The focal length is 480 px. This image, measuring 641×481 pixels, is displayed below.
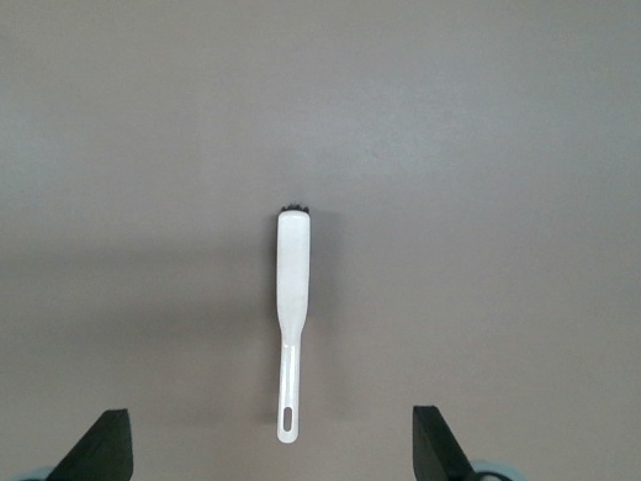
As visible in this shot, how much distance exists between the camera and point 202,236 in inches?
24.06

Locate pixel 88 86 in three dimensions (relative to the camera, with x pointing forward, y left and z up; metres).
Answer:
(0.584, 0.291, 0.192)

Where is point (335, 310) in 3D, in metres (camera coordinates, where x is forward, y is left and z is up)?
(0.627, -0.020, -0.091)

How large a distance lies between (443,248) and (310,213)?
0.18 m

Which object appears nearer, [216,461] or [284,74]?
[284,74]

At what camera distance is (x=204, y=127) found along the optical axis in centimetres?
59.4

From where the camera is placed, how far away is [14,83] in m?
0.58

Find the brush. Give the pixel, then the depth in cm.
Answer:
[292, 300], 57.6 cm

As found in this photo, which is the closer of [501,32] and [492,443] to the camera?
[501,32]

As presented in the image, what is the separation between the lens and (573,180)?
2.009ft

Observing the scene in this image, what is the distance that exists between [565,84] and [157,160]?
0.52 metres

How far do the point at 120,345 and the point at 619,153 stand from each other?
0.69 metres

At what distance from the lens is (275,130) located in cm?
59.6

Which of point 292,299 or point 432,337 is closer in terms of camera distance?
point 292,299

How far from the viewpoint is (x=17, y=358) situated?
2.050 feet

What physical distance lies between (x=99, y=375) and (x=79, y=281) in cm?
13.0

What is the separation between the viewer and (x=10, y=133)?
58.9 centimetres

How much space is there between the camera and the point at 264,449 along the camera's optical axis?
2.130 feet
